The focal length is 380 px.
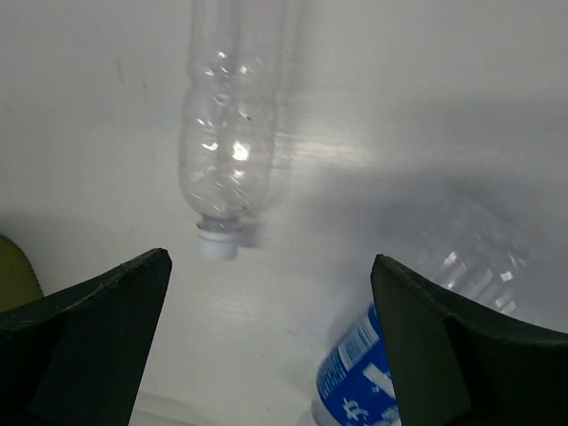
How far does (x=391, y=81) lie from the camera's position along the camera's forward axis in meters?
0.253

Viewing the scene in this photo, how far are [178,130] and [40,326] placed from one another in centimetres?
23.9

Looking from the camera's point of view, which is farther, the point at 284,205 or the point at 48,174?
the point at 48,174

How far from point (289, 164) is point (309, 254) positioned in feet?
0.228

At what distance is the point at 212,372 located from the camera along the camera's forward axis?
0.325 meters

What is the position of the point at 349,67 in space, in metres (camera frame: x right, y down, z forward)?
(0.044, -0.099, 0.257)

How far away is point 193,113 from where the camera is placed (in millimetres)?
289

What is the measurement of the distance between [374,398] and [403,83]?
0.663ft

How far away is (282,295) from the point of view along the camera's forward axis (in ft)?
0.976

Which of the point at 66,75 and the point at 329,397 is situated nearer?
the point at 329,397

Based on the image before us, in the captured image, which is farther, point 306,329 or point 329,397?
point 306,329

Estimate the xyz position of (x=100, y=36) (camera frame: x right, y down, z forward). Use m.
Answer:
(-0.145, -0.139, 0.296)

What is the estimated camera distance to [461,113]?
246 mm

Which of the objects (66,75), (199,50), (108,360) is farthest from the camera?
(66,75)

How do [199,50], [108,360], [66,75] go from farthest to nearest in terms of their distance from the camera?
[66,75], [199,50], [108,360]

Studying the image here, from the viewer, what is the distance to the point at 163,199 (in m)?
0.307

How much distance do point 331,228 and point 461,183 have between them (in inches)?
3.69

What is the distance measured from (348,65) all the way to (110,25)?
188 mm

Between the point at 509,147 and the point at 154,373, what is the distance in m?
0.339

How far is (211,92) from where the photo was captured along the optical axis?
0.283 metres

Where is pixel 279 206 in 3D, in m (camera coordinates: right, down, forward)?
(-0.004, -0.005, 0.285)

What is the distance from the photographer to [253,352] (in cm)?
31.2

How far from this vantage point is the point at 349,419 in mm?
236
